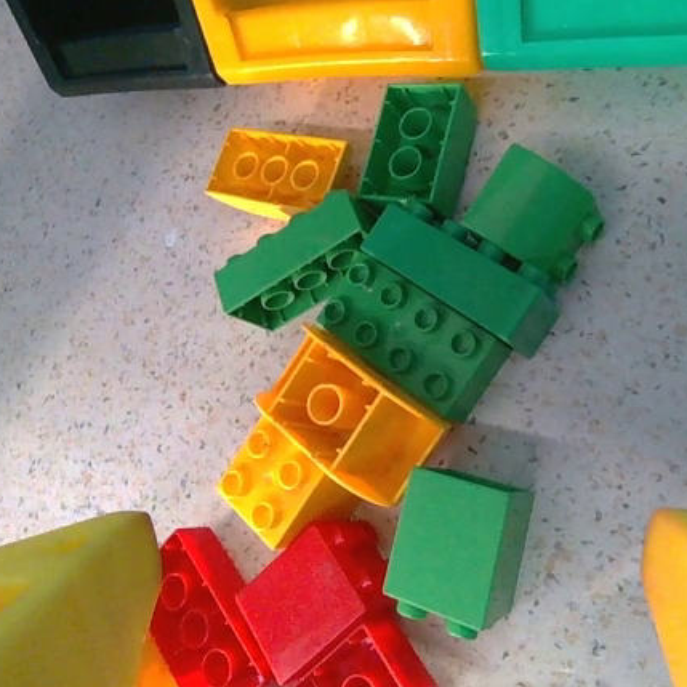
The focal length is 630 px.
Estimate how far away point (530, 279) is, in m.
0.194
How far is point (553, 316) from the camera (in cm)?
20.2
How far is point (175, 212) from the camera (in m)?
0.309
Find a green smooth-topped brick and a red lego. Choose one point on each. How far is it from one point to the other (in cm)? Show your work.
Green smooth-topped brick: at (460, 537), depth ≈ 17.9 cm
Red lego: at (308, 601), depth ≈ 19.4 cm
Gap in the image plane ≈ 5.2 cm
Depth gap = 19.4 - 17.9 = 1.5 cm
Straight-line distance = √(gap in the image plane² + depth gap²) = √(5.2² + 1.5²) = 5.4 cm
